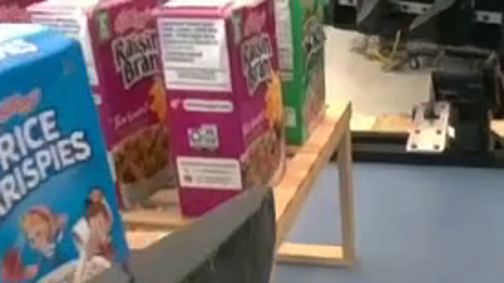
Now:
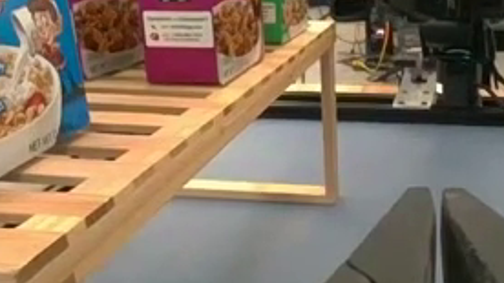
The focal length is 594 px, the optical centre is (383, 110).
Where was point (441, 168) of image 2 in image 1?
[453, 221]
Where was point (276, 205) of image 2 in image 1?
[296, 265]
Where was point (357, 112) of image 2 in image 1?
[371, 155]
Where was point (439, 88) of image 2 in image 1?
[451, 132]
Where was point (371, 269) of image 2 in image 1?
on the gripper
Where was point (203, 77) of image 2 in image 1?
hidden
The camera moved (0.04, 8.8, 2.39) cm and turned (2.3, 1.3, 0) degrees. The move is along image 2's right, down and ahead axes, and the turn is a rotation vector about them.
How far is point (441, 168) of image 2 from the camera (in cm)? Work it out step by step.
In image 1: (453, 221)
Lens distortion: small
With the camera's turn undone = (453, 221) rotated by (-2.3, -1.3, 0) degrees = (440, 246)
Parallax in y = 246 - 168 = 78 px
Pixels from centre = 246 - 110 = 136 px
Depth = (focal length * move down - pixels from centre * move ahead) / parallax = (594 * 8.8 - 136 * 2.39) / 78 = (5227.2 - 325.04) / 78 = 4902.16 / 78 = 62.8 cm
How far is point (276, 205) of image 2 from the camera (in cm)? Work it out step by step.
In image 1: (296, 265)
Lens distortion: small
With the camera's turn undone = (296, 265) rotated by (-2.3, -1.3, 0) degrees = (281, 291)
Parallax in y = 291 - 205 = 86 px
Pixels from centre = 291 - 110 = 181 px
Depth = (focal length * move down - pixels from centre * move ahead) / parallax = (594 * 8.8 - 181 * 2.39) / 86 = (5227.2 - 432.59) / 86 = 4794.61 / 86 = 55.8 cm
